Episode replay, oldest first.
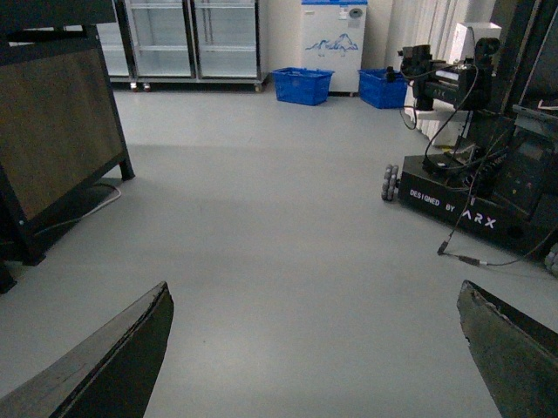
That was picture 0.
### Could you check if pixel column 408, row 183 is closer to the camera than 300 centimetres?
Yep

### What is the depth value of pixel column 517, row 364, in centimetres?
7.7

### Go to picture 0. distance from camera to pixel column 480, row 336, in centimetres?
8.9

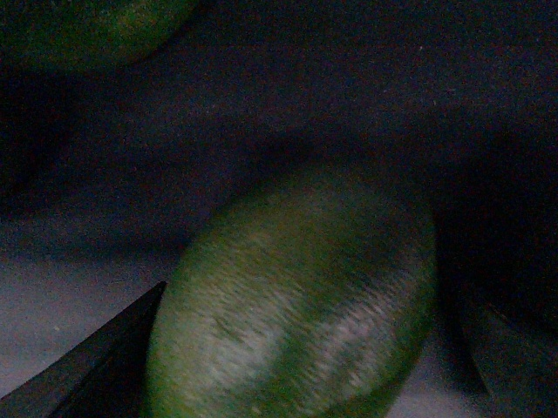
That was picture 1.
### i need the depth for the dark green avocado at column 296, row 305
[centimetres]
6.3

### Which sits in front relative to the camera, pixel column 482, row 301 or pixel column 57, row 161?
pixel column 482, row 301

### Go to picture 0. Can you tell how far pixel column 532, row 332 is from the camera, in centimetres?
7.7

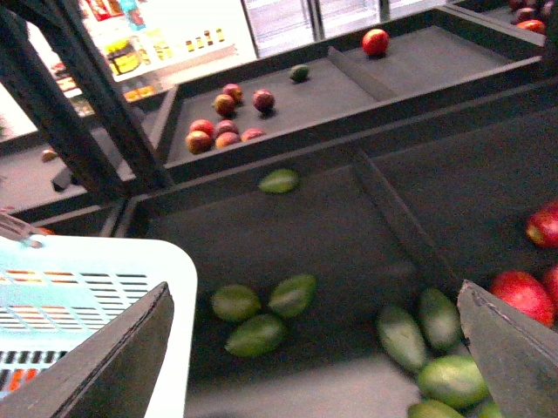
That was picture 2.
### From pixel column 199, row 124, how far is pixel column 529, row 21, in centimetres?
113.9

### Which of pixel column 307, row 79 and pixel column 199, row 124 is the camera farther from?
pixel column 307, row 79

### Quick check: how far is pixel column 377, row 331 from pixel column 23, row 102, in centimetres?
83.5

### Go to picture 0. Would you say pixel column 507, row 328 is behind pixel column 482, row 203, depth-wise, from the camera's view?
Nope

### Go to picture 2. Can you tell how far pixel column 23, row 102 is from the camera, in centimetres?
73.4

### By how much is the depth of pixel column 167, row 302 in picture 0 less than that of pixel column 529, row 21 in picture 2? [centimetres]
103.3

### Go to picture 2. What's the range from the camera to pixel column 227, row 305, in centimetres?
58.0

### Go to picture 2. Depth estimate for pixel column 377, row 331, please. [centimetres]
50.4

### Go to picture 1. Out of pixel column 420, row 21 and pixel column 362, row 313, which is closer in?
pixel column 362, row 313

